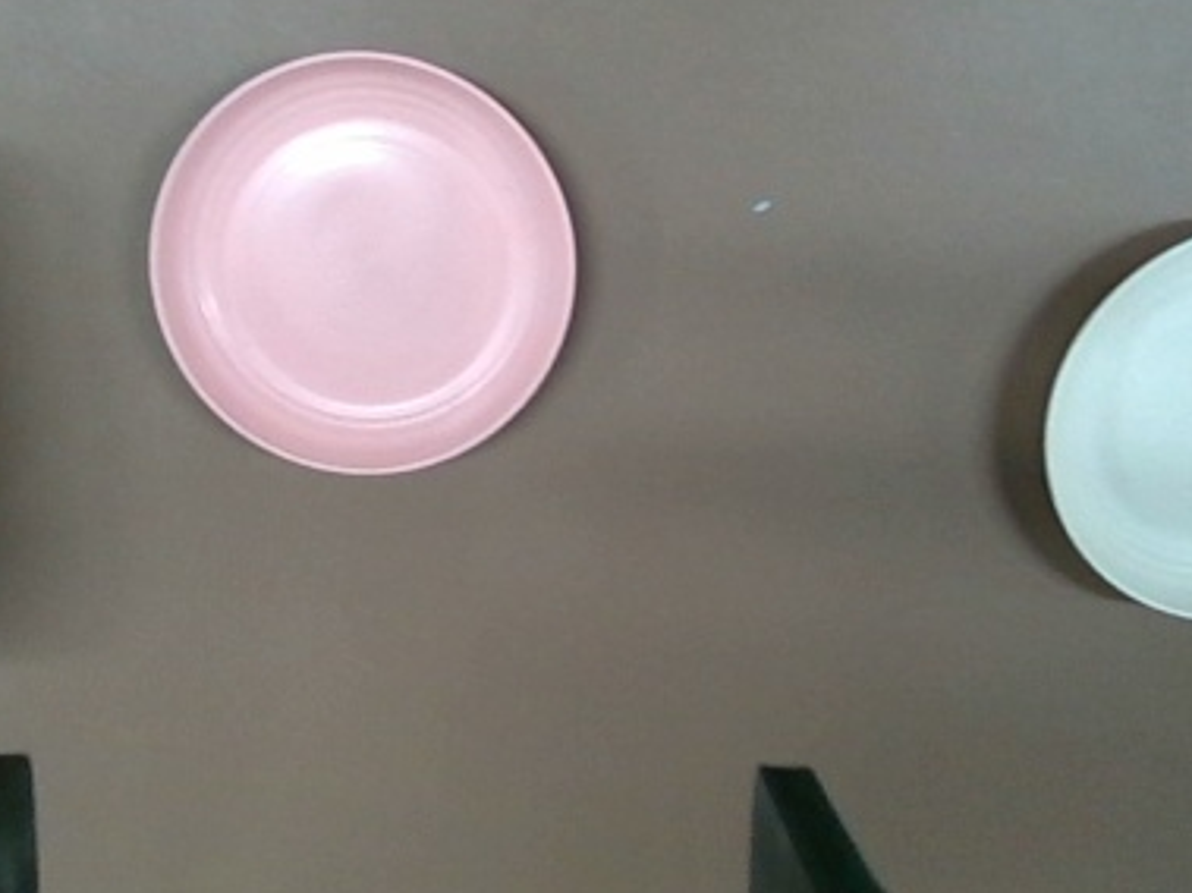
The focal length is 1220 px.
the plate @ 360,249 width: 20.0 cm
